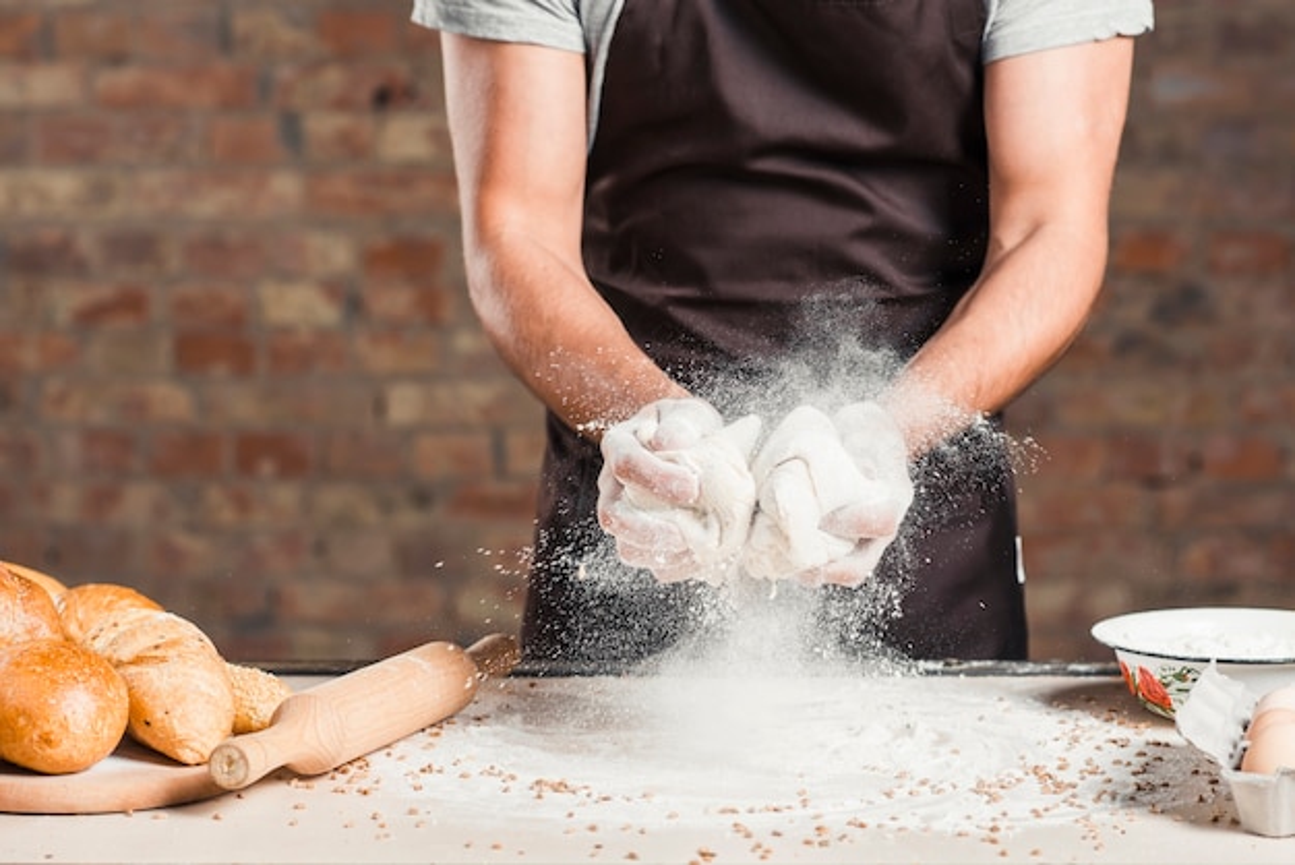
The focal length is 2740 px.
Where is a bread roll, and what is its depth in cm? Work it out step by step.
Location: (156, 669)
Opposite edges: (87, 584), (218, 743)
Span in pixels = √((218 − 87)² + (743 − 584)²) = 206 px
True span ≈ 13.1 cm
Depth = focal length × true span ÷ span in pixels = 2740 × 13.1 ÷ 206 = 174.2 cm
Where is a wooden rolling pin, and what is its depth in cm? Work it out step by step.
Location: (360, 712)
Opposite edges: (212, 774), (514, 646)
Span in pixels = √((514 − 212)² + (774 − 646)²) = 328 px
True span ≈ 21.4 cm
Depth = focal length × true span ÷ span in pixels = 2740 × 21.4 ÷ 328 = 178.8 cm
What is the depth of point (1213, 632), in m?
1.970
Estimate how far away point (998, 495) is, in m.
2.319
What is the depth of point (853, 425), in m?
1.827
